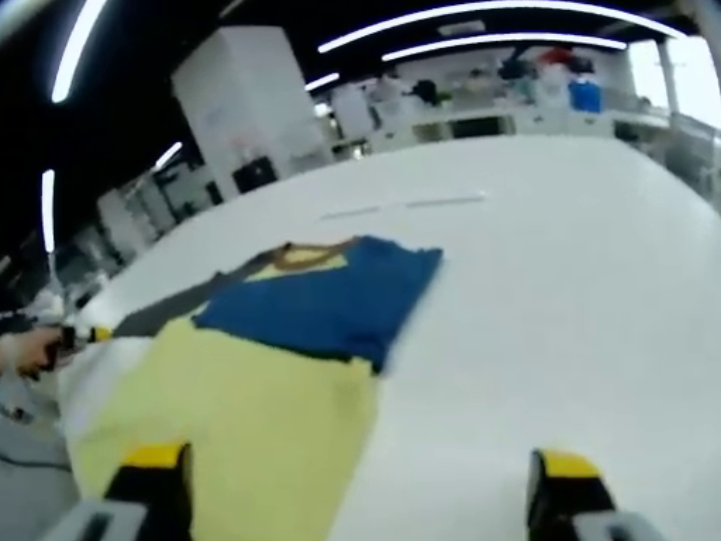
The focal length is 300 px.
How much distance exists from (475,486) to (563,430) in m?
0.057

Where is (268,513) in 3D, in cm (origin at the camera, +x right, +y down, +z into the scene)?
(-5.2, 13.4, 11.7)

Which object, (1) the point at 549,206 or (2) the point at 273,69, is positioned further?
(2) the point at 273,69

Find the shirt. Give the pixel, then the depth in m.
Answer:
(271, 371), 0.224 m

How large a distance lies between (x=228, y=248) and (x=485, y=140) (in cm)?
79.5

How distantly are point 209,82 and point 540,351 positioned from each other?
337.4cm

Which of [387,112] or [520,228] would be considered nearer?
[520,228]

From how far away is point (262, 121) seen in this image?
246.6 centimetres

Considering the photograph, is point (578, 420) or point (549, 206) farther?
point (549, 206)

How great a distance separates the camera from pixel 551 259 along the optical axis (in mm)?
235

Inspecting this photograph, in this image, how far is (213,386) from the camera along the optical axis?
0.227 m

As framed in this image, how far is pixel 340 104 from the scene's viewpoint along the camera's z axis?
2.243 meters

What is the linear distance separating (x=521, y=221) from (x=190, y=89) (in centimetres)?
347.4

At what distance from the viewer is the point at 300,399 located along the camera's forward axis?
188 mm

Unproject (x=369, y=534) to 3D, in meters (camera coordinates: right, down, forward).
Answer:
(0.005, 0.125, 0.099)

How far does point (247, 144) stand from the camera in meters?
2.583

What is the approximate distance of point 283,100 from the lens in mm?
2677

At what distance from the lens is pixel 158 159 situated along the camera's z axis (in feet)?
14.682
